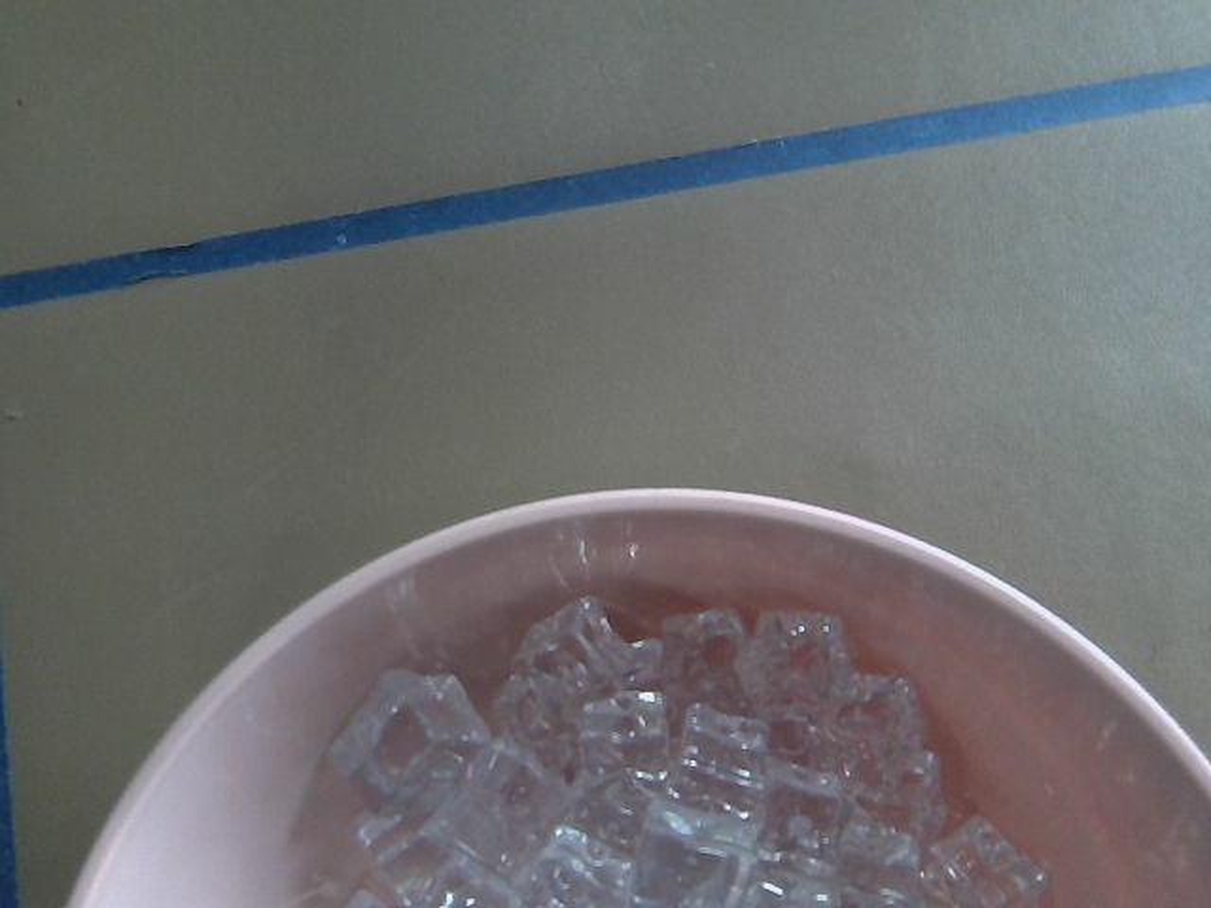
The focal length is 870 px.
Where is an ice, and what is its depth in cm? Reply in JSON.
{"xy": [409, 742], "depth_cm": 19.5}
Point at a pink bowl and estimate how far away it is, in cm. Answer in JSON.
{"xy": [1053, 742], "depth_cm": 15.9}
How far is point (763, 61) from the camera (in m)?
0.254
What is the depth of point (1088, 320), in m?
0.241
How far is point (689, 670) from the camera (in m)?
0.200
